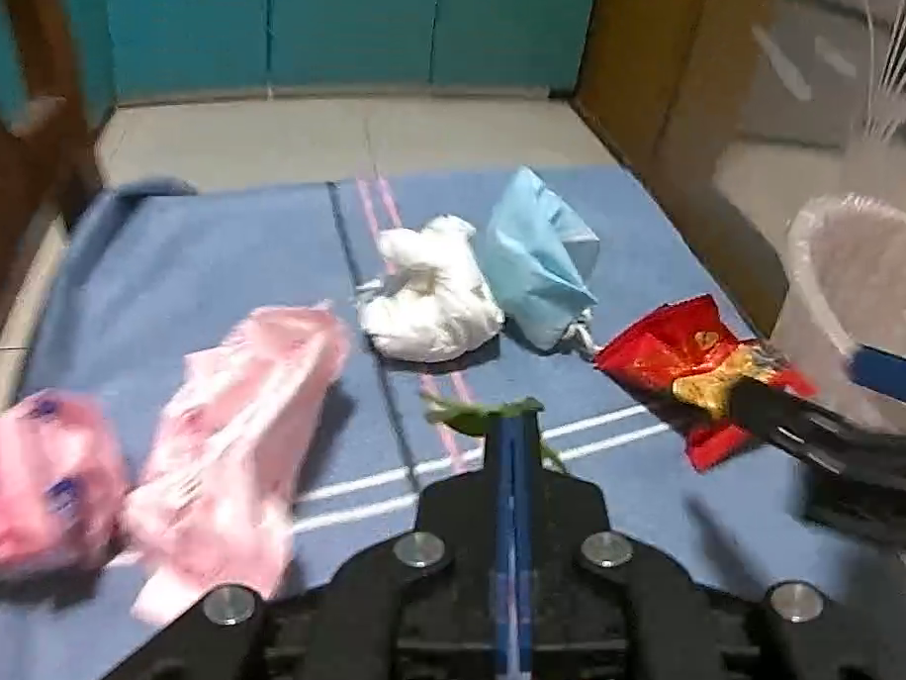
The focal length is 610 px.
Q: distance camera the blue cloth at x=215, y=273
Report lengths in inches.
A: 12.5 in or so.
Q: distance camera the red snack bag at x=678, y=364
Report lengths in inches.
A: 11.4 in or so.
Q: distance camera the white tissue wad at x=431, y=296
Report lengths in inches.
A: 11.3 in or so.
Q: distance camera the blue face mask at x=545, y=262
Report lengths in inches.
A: 11.4 in or so.
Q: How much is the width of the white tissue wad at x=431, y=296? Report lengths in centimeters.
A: Probably around 6.3 cm.
